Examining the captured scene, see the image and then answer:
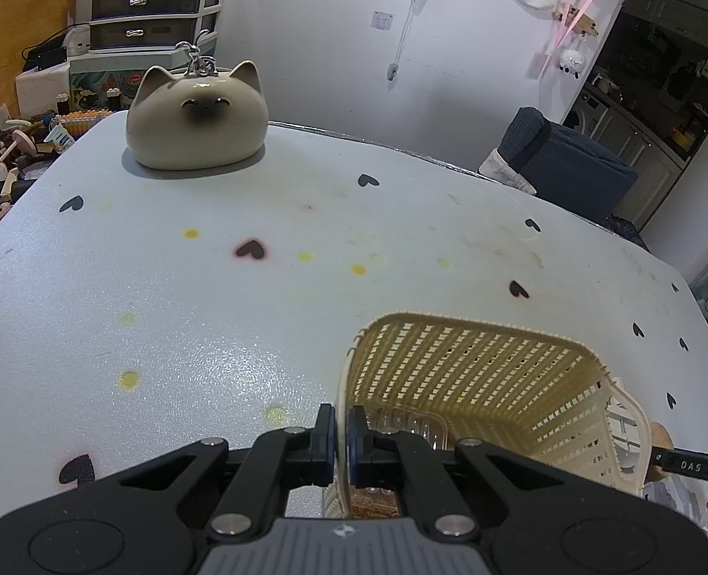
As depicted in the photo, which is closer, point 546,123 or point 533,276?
point 533,276

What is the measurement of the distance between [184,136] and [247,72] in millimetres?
104

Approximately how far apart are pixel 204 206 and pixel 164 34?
0.74m

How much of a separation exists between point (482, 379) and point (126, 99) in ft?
3.26

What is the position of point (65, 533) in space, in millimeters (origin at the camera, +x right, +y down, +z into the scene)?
(-52, 43, 42)

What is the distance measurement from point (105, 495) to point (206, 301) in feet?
0.80

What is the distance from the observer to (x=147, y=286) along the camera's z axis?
0.925 ft

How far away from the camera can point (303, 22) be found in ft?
2.97

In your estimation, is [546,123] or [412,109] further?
[412,109]

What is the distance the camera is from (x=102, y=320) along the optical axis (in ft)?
0.81

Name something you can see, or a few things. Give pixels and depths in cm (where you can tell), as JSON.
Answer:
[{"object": "woven basket", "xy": [471, 355], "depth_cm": 21.8}, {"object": "cat-shaped pot", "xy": [196, 117], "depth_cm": 35.3}, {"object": "clear plastic box", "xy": [405, 424]}]

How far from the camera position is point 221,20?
880 mm

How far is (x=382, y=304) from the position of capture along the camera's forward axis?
334mm

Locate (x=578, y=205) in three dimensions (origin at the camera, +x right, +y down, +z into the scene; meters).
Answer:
(0.550, -0.214, 0.799)

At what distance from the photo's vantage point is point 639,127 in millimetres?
1742

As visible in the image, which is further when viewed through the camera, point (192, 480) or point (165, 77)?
point (165, 77)

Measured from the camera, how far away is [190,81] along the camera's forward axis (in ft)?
1.12

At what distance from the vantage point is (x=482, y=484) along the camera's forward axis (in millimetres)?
72
